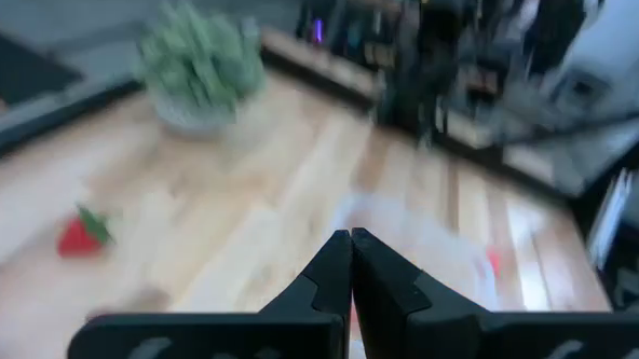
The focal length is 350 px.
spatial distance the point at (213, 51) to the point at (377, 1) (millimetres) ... 1748
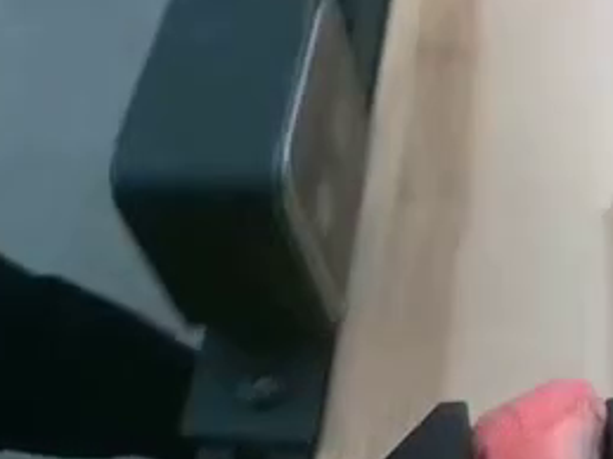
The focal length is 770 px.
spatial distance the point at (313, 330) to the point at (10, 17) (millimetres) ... 1362
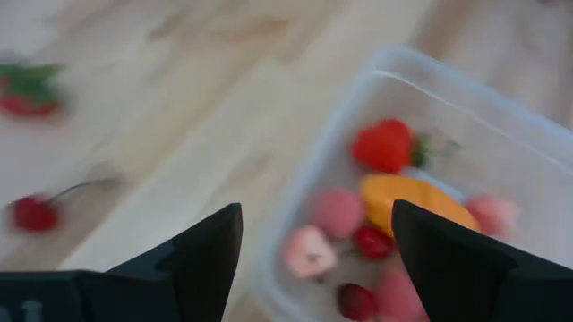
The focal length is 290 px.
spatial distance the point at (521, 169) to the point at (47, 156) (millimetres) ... 355
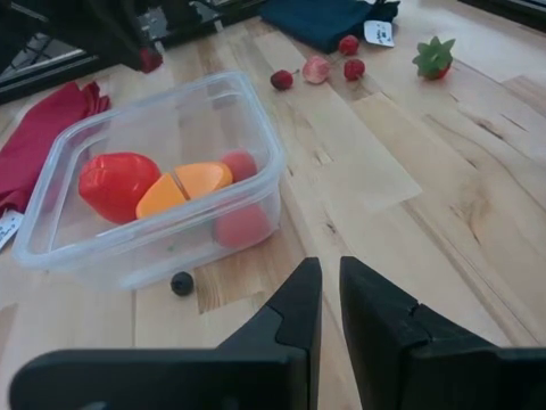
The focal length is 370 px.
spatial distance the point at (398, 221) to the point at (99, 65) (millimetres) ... 612
